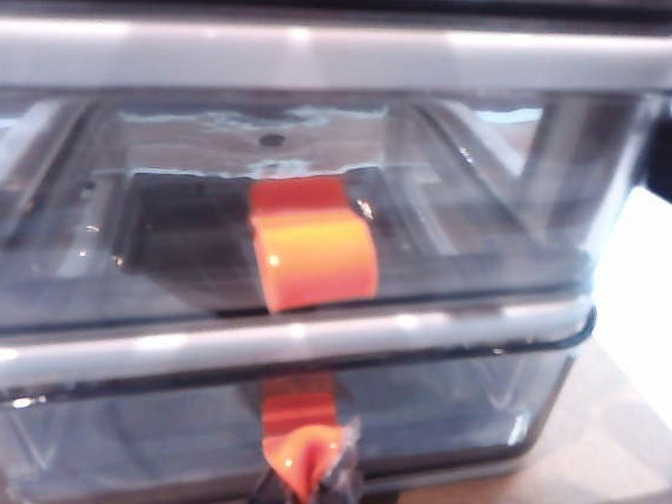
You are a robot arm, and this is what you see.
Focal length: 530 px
**Question:** What's the z-distance of the spot at <27, 206> from the camera?
1. 16.5 centimeters
2. 8.7 centimeters
3. 31.3 centimeters
4. 59.5 centimeters
**Answer:** 2

**Question:** I want to know how far the spot at <27, 206> is from the spot at <11, 30>.
1. 2.8 centimeters
2. 1.8 centimeters
**Answer:** 1

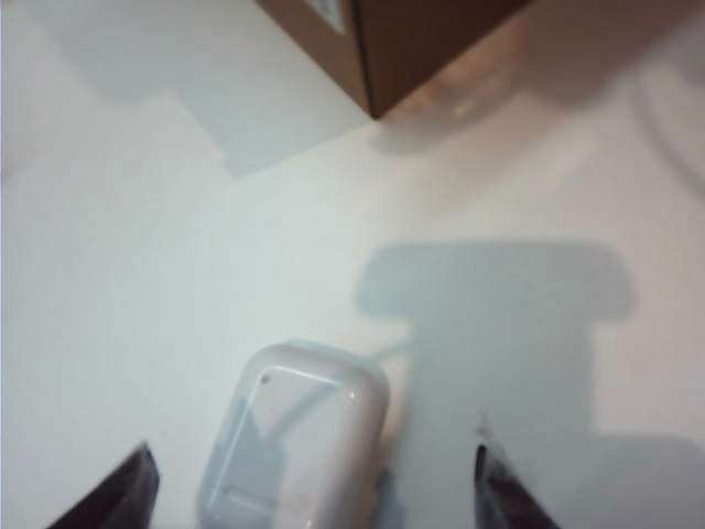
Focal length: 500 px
**Question:** What's the z-distance of the spot at <173, 290> from the camera?
1. 10.8 centimeters
2. 17.9 centimeters
**Answer:** 2

**Question:** I want to know how far the spot at <620, 313> is from the spot at <561, 335>. Measure in centimeters.
**Answer:** 1.9 centimeters

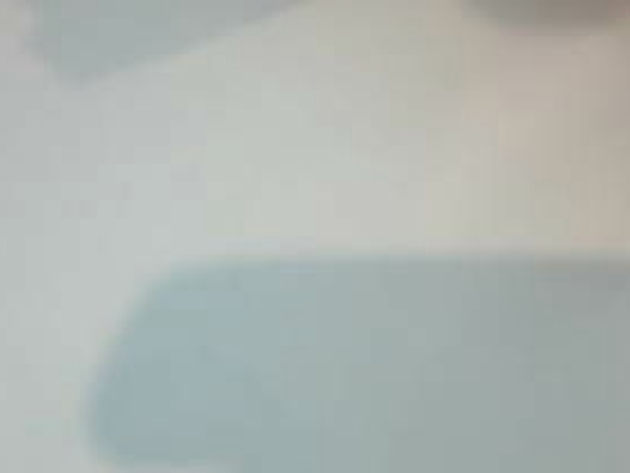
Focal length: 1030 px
**Question:** What's the z-distance of the spot at <478, 35> from the camera?
1. 7.1 centimeters
2. 13.8 centimeters
3. 3.7 centimeters
**Answer:** 2

**Question:** I want to know how far the spot at <533, 262> is from the spot at <146, 217>.
1. 7.9 centimeters
2. 4.8 centimeters
**Answer:** 2

